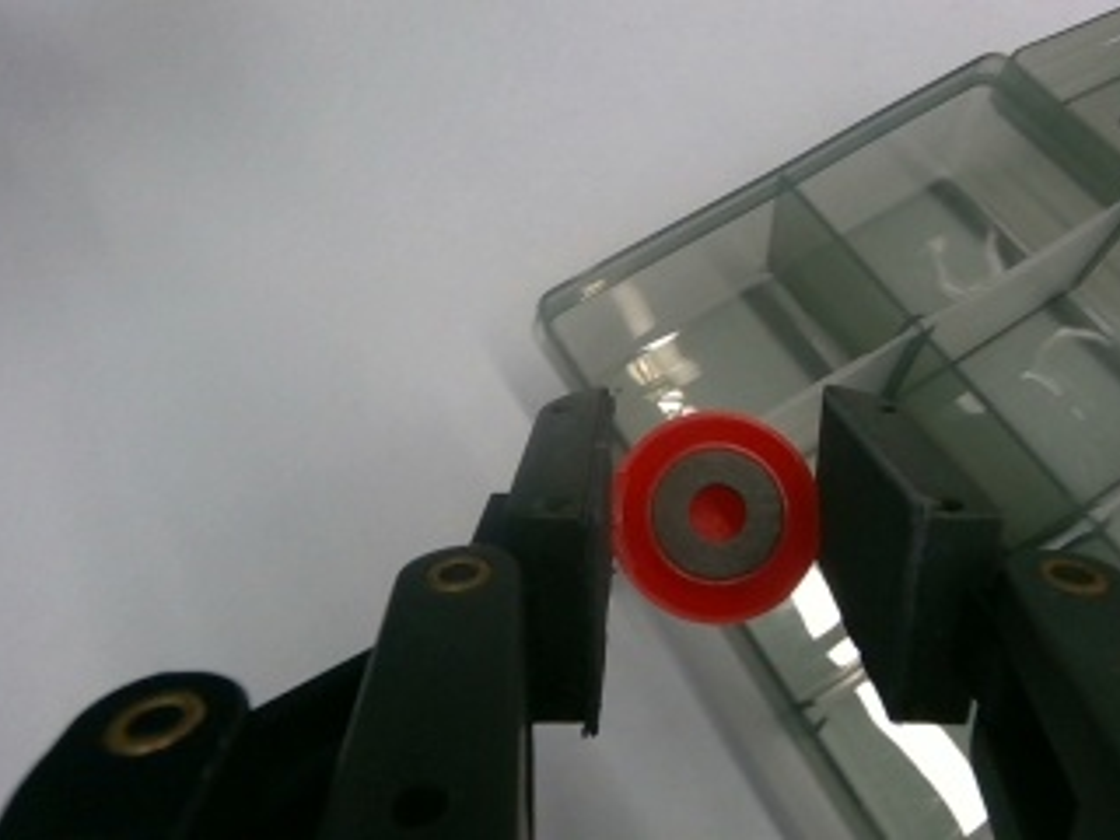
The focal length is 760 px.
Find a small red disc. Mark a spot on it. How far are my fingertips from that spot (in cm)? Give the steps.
Where the fingertips would meet: at (706, 463), depth: about 11.2 cm
Small red disc: at (715, 488), depth: about 8.9 cm
Forward = object depth - fingertip depth = 8.9 - 11.2 = -2.3 cm
Right of the fingertips: about -0.1 cm
Down from the fingertips: about 0.2 cm
Total distance = sqrt(forward^2 + right^2 + down^2) = sqrt((-2.3)^2 + (-0.1)^2 + 0.2^2) = 2.3 cm
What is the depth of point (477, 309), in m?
0.209
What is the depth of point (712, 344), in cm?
19.9
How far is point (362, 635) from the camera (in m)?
0.177
